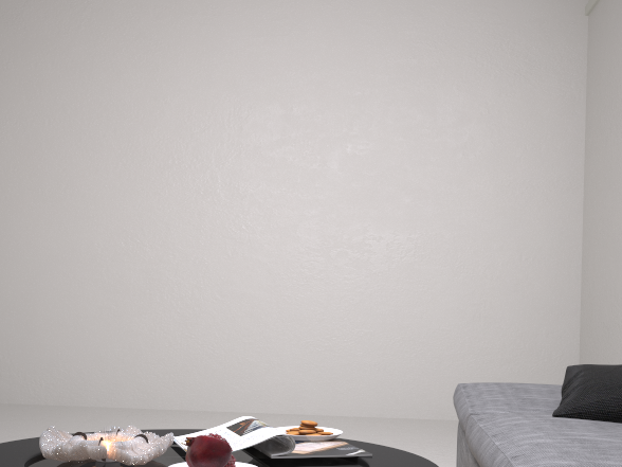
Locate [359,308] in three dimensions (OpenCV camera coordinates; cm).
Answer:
(34, 53, 659)

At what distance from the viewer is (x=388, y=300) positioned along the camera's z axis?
21.6ft

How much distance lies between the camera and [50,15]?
6903 millimetres

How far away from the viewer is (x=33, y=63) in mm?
6887

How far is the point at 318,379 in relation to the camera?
6572 mm

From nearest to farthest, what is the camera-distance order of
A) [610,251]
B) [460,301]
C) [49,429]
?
[49,429]
[610,251]
[460,301]

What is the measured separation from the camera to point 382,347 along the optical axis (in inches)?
258

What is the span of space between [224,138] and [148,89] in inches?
25.5

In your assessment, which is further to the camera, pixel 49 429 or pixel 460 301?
pixel 460 301

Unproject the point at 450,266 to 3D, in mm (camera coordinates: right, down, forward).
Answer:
(984, 232, 6571)

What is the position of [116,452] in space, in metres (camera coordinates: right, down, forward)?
(-0.36, 0.41, 1.76)

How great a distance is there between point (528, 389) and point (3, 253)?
15.3 feet

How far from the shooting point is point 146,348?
6.67 metres

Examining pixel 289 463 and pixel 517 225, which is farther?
pixel 517 225

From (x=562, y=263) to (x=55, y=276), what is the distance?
3.58 m

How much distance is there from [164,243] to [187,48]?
1.40 m

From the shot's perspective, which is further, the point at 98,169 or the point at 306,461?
the point at 98,169

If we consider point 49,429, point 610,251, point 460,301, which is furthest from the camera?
point 460,301

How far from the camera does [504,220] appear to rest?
21.6 feet

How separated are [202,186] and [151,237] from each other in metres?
0.51

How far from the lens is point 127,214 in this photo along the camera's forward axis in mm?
6755

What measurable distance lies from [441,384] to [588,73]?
7.99ft

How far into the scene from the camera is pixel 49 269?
6.76 m
